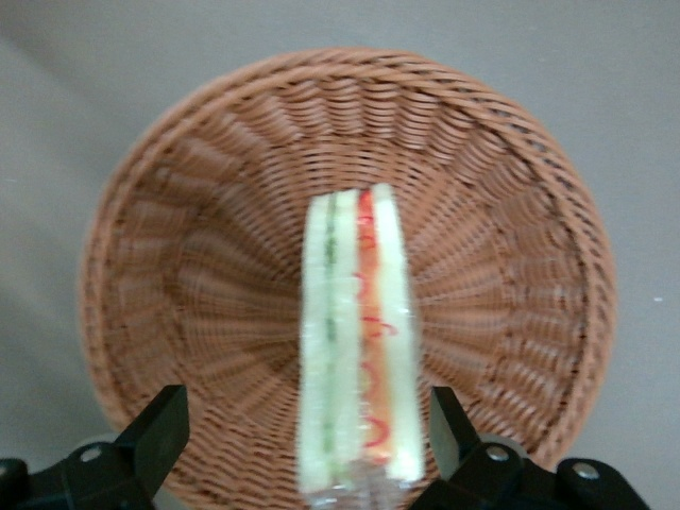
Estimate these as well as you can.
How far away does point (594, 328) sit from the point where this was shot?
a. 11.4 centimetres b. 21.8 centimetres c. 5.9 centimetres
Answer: b
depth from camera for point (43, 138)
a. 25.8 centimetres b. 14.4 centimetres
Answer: a
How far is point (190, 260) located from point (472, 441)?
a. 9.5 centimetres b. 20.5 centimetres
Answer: b
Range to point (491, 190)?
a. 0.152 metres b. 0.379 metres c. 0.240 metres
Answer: c
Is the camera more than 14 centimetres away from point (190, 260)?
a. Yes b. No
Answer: a
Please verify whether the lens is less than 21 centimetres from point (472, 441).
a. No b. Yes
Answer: b
